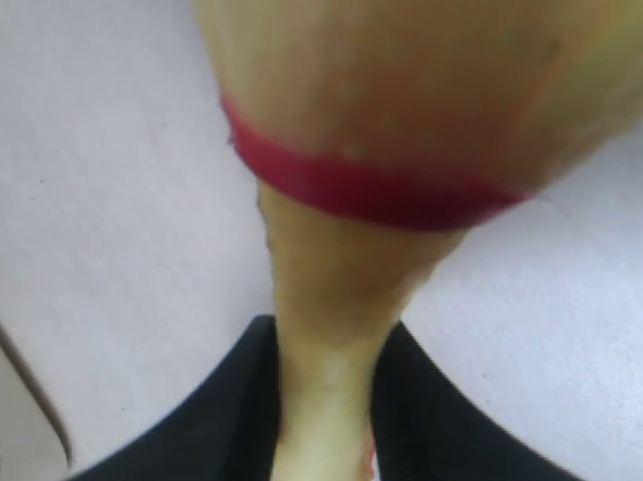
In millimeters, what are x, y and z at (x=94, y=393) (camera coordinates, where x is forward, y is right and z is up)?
(220, -91, -61)

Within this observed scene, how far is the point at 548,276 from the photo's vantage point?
0.123m

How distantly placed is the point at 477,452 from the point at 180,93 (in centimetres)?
11.0

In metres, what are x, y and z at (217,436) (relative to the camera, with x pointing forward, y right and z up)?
(0.073, -0.014, -0.026)

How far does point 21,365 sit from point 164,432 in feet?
0.630

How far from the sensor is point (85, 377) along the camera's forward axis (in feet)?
0.713

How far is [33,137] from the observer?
0.166m

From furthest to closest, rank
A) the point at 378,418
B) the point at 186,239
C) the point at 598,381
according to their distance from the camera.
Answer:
the point at 186,239 → the point at 598,381 → the point at 378,418

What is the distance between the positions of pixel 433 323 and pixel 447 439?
0.070m

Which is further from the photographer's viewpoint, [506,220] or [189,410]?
[506,220]

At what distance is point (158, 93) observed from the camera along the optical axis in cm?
14.1

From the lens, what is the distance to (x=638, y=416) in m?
0.131

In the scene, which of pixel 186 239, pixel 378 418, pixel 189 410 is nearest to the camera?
pixel 189 410

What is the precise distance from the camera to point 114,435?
22.9 centimetres

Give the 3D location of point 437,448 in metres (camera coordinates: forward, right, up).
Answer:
(0.071, 0.015, -0.026)

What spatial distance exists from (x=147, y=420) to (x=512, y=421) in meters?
0.138

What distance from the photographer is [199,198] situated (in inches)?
6.00

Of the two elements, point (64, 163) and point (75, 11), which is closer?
point (75, 11)

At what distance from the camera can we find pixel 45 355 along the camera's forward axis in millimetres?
221

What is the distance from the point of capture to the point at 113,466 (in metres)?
0.065

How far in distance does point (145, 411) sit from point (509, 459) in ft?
0.572

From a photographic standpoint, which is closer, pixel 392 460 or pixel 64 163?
pixel 392 460

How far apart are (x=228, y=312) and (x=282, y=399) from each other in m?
0.061
